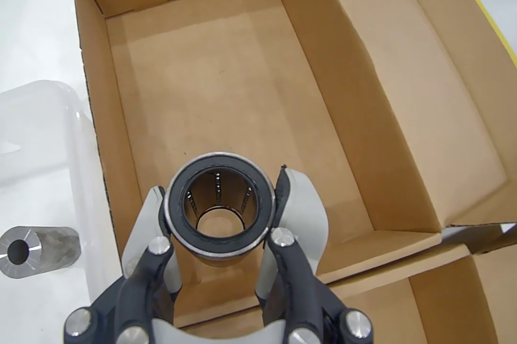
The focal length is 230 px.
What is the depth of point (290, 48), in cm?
24.4
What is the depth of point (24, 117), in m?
0.149
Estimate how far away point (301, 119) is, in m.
0.229
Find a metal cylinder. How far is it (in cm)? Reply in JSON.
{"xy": [26, 251], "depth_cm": 16.4}
